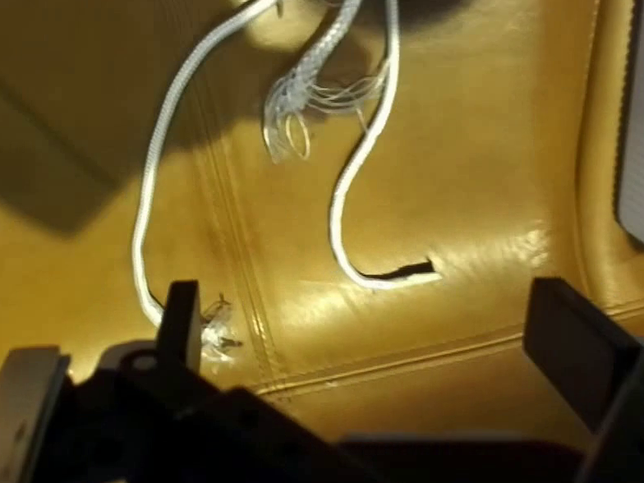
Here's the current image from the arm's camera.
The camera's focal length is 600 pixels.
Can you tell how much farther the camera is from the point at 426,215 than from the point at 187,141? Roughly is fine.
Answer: 6cm
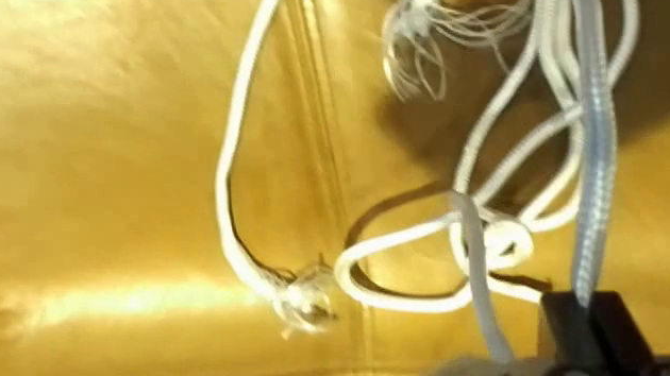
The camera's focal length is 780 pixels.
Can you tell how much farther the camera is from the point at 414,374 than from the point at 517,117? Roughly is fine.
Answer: 5cm
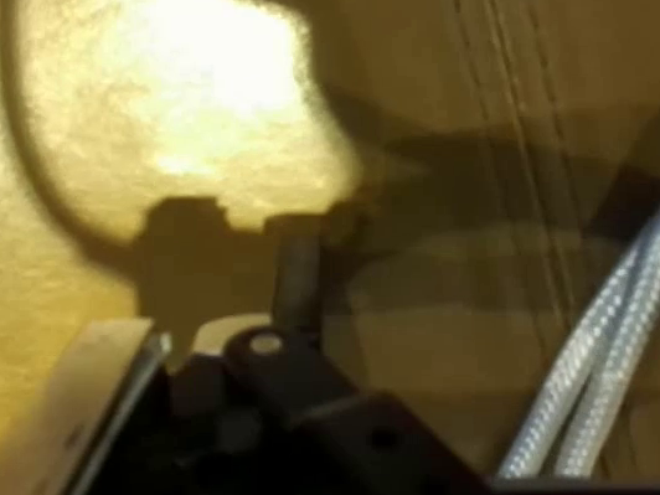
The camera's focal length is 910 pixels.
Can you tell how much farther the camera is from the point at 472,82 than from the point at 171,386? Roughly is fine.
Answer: 3cm
